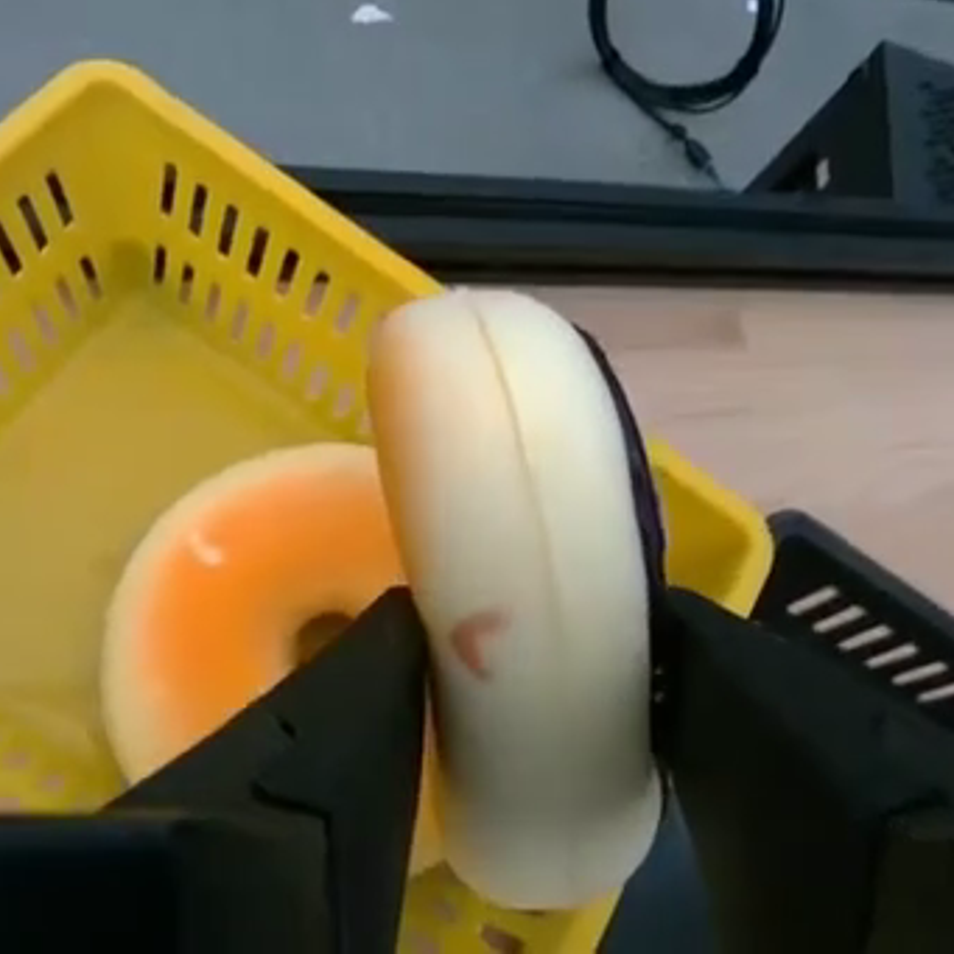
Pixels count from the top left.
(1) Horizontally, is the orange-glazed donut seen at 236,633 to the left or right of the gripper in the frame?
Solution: left
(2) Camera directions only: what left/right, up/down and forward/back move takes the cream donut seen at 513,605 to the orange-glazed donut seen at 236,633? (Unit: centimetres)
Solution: left: 4.5cm, then down: 1.7cm, then forward: 7.4cm
